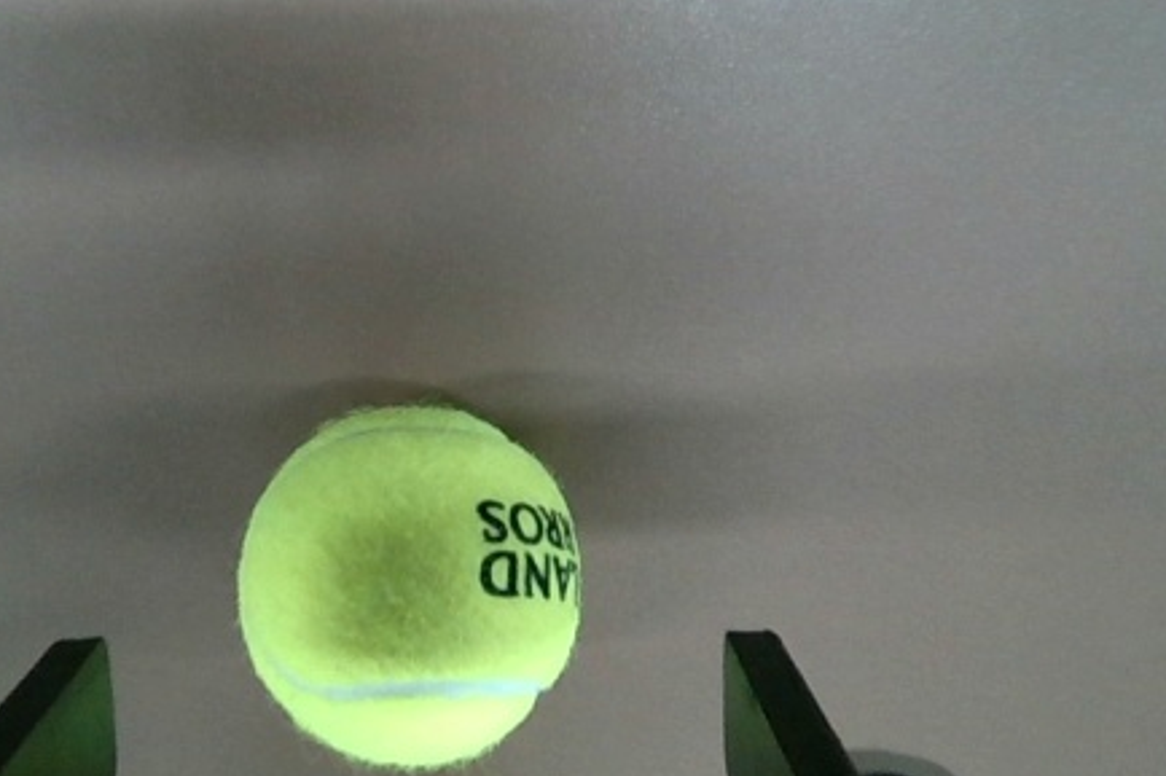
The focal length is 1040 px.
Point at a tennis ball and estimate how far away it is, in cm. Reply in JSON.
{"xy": [412, 586], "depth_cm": 18.6}
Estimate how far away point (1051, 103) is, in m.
0.22
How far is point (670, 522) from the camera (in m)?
0.24
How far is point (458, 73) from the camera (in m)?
0.22
